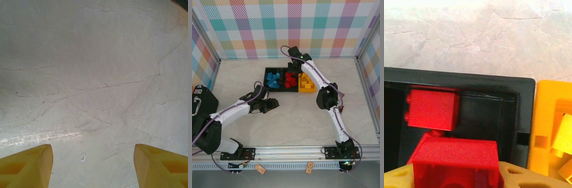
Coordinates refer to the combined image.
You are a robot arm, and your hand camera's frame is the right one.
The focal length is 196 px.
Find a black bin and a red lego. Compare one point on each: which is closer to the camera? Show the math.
Black bin: pixel (436, 77), depth ≈ 11.8 cm
Red lego: pixel (456, 178), depth ≈ 7.4 cm
Comparison: 7.4 < 11.8
Closer: red lego
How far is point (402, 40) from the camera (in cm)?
20.6
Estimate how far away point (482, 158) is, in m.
0.08
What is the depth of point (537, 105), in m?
0.11
